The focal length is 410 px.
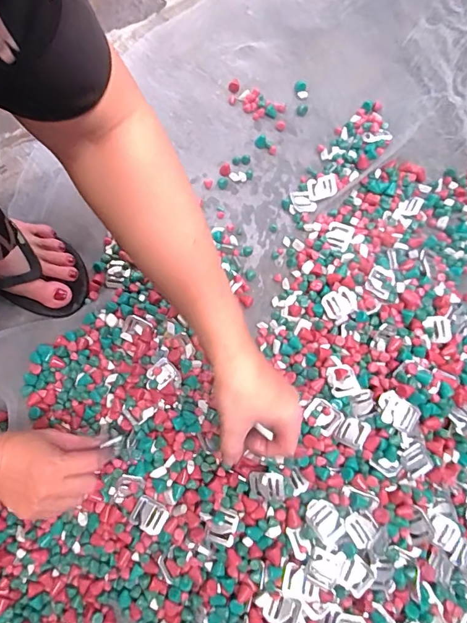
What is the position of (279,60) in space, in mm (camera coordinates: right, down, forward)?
(60, -335, 590)

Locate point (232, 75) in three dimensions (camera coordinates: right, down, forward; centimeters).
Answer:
(-0.4, -31.3, 58.0)

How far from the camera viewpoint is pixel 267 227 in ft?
1.78

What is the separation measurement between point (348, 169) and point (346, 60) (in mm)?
168

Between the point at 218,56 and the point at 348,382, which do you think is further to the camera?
the point at 218,56

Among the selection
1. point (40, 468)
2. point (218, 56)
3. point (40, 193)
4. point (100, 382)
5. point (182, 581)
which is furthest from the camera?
point (218, 56)

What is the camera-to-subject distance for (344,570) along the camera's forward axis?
1.283 feet

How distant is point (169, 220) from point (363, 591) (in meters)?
0.39

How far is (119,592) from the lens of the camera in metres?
0.41

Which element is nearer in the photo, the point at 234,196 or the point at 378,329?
the point at 378,329

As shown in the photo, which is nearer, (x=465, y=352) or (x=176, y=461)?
(x=176, y=461)

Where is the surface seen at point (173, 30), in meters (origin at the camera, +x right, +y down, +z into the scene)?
(-0.082, -0.369, 0.572)

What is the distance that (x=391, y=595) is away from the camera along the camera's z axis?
407 mm

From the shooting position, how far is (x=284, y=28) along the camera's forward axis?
1.933 feet

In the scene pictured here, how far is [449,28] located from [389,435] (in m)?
0.56

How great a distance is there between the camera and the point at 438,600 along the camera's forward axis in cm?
41.8

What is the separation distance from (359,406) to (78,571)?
1.166 ft

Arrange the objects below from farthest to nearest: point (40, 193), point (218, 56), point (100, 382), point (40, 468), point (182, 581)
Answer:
point (218, 56) > point (40, 193) > point (100, 382) > point (182, 581) > point (40, 468)

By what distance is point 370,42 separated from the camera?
612 millimetres

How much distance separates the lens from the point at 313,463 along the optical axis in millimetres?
433

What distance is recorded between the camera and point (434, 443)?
0.45 metres

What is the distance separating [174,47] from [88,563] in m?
0.65

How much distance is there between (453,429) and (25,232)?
53.8cm
